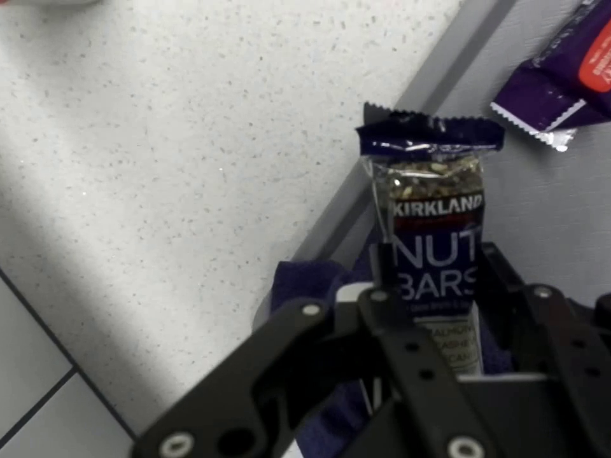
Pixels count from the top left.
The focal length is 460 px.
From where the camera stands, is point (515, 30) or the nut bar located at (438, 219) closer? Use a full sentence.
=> Of the two, point (515, 30) and the nut bar located at (438, 219), the one nearest the camera is the nut bar located at (438, 219).
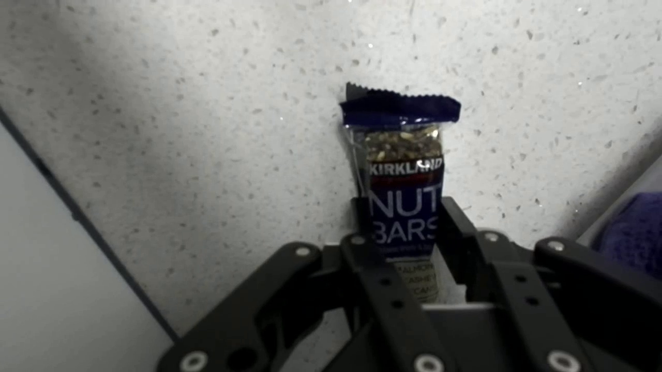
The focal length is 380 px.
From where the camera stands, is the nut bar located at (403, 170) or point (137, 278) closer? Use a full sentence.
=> Of the two, the nut bar located at (403, 170) and point (137, 278), the one nearest the camera is the nut bar located at (403, 170).
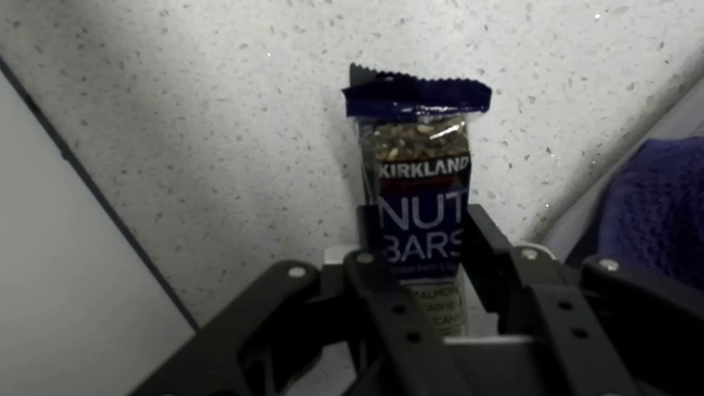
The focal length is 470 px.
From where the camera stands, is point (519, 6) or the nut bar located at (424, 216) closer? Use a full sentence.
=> Of the two, point (519, 6) and the nut bar located at (424, 216), the one nearest the camera is the nut bar located at (424, 216).
